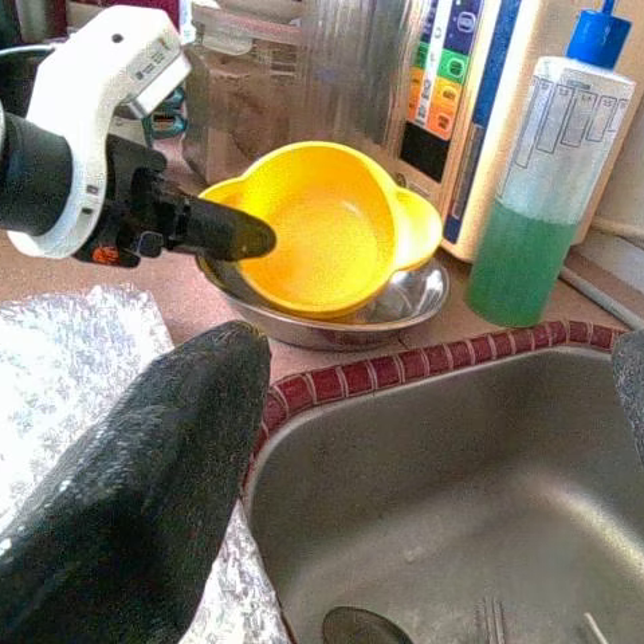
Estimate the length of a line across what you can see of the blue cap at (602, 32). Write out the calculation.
Actual size ≈ 2.8 cm
Edge pixels: (578, 23), (624, 40)
Apparent size = √((624 − 578)² + (40 − 23)²) = 49 px
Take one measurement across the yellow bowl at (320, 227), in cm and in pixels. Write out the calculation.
Actual size ≈ 10.5 cm
Edge pixels: (242, 272), (395, 184)
Apparent size = √((395 − 242)² + (272 − 184)²) = 177 px
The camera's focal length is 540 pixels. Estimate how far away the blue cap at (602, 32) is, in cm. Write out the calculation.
Depth = focal length × actual size / apparent size = 540 × 2.8 / 49 = 30.9 cm
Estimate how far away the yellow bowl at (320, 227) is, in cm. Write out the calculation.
Depth = focal length × actual size / apparent size = 540 × 10.5 / 177 = 32.0 cm
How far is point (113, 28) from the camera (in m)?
0.240
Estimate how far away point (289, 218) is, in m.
0.346
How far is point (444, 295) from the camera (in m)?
0.344
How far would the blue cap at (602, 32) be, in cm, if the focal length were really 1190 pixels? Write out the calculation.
Depth = focal length × actual size / apparent size = 1190 × 2.8 / 49 = 68.0 cm
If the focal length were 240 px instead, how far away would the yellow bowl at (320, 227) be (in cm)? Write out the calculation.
Depth = focal length × actual size / apparent size = 240 × 10.5 / 177 = 14.2 cm
